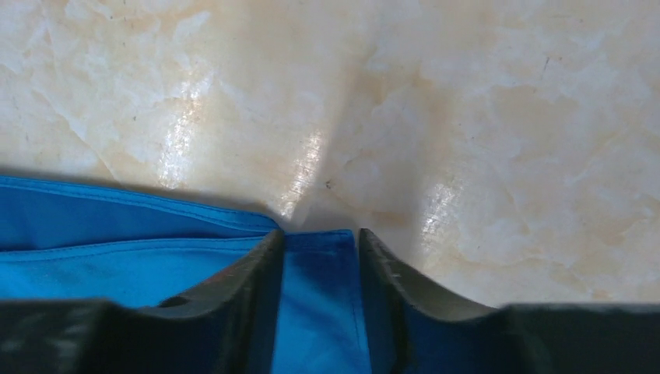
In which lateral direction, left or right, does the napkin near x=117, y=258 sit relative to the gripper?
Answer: left
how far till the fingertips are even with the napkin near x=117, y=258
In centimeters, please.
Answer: 0.6
